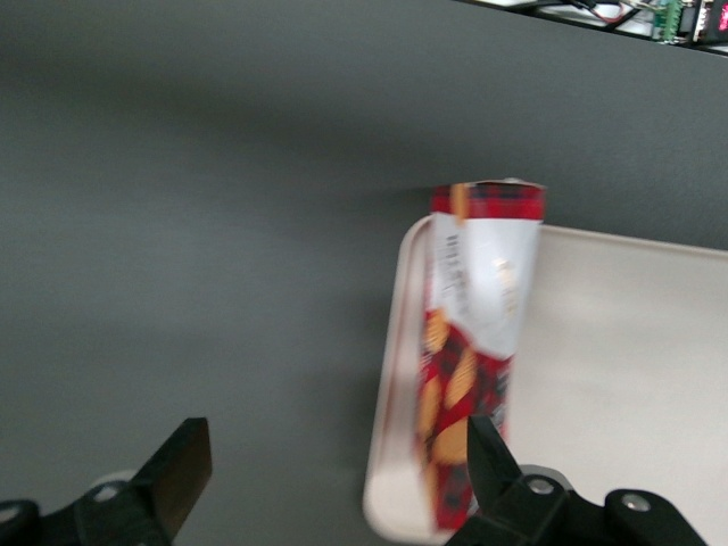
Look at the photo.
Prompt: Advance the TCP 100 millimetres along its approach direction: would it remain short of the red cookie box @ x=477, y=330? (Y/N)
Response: N

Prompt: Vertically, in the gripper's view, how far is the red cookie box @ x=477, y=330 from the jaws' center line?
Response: 11 millimetres up

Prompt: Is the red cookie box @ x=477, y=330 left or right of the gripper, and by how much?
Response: 73 millimetres to the right

